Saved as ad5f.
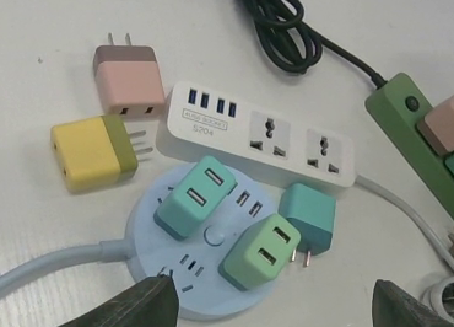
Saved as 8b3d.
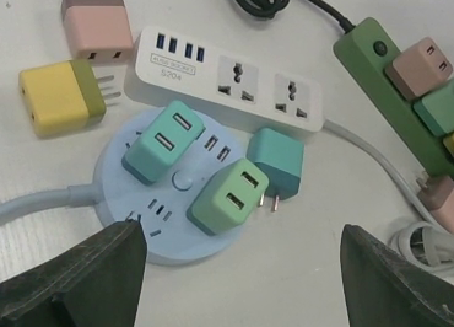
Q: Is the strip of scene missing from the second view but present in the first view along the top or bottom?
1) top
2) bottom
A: 1
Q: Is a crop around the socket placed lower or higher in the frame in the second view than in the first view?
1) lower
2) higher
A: 2
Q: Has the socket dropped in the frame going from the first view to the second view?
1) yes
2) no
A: 2
